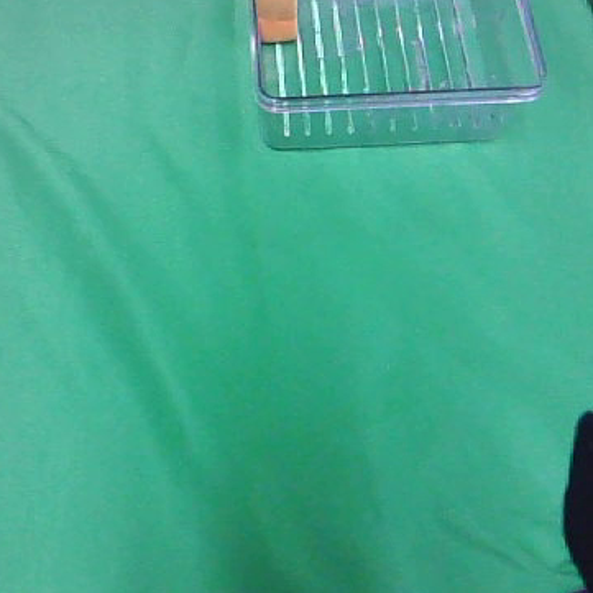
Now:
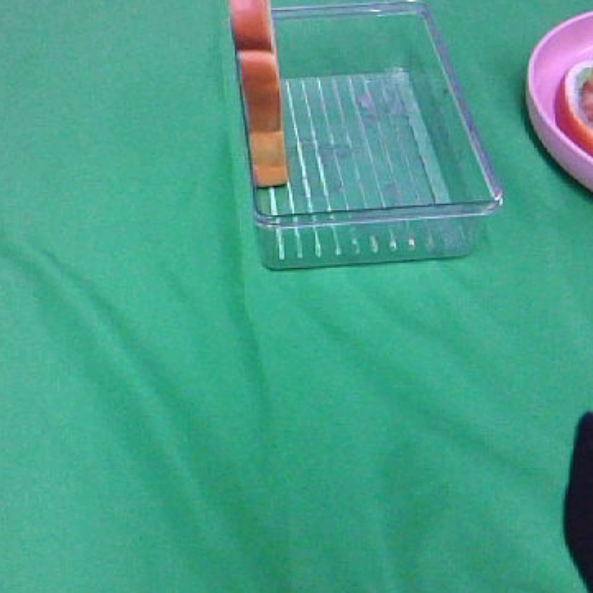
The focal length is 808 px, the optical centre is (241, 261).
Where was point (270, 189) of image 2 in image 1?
[276, 47]
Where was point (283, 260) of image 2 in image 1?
[288, 138]
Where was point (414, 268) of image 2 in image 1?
[436, 152]
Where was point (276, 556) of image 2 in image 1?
[267, 474]
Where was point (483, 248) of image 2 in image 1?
[515, 129]
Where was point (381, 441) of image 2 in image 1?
[384, 353]
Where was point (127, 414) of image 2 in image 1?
[112, 314]
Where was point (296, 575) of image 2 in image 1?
[287, 495]
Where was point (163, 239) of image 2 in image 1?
[152, 104]
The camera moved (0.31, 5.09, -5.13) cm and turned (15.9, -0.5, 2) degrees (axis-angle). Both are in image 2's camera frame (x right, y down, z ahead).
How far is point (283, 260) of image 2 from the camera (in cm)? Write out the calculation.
In image 1: (288, 138)
Lens distortion: small
Without the rotation = (288, 138) rotated by (-15.9, 0.5, -2) degrees = (295, 362)
Parallax in y = 362 - 260 = 102 px
Pixels from centre = 362 - 261 = 101 px
Depth = (focal length * move down - pixels from centre * move ahead) / parallax = (808 * 5.09 - 101 * (-5.13)) / 102 = (4112.72 - (-518.13)) / 102 = 4630.85 / 102 = 45.4 cm
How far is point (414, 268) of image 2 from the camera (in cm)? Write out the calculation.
In image 1: (436, 152)
Lens distortion: small
Without the rotation = (436, 152) rotated by (-15.9, 0.5, -2) degrees = (444, 371)
Parallax in y = 371 - 268 = 103 px
Pixels from centre = 371 - 261 = 110 px
Depth = (focal length * move down - pixels from centre * move ahead) / parallax = (808 * 5.09 - 110 * (-5.13)) / 103 = (4112.72 - (-564.3)) / 103 = 4677.02 / 103 = 45.4 cm
